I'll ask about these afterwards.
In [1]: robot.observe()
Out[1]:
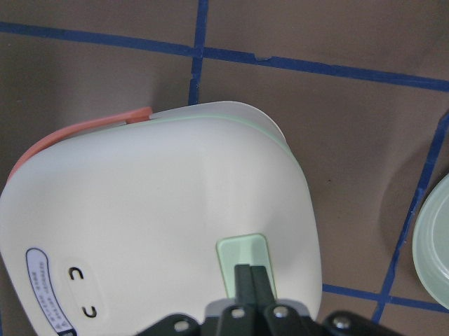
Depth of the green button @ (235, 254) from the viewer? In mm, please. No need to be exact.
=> 165 mm.
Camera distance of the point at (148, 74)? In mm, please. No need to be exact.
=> 327 mm.
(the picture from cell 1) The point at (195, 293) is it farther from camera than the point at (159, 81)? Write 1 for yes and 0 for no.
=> 0
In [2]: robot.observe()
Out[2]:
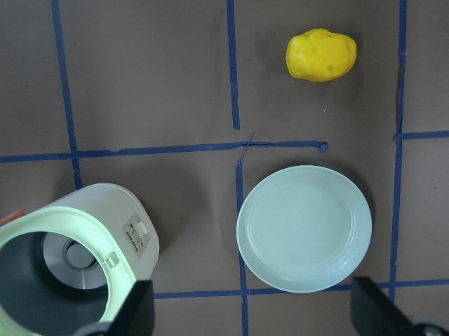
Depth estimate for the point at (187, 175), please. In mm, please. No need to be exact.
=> 492 mm.
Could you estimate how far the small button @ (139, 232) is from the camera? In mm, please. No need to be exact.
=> 421 mm.
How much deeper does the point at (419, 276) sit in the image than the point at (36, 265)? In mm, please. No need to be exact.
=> 72 mm.
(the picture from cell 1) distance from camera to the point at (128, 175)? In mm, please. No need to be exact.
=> 162 mm.
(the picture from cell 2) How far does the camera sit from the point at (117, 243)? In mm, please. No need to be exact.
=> 349 mm.
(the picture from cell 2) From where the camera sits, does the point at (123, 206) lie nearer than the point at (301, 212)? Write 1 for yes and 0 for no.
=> 1
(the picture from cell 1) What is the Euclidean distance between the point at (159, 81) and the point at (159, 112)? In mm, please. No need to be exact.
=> 30 mm.
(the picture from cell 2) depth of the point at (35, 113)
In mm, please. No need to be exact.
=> 476 mm.
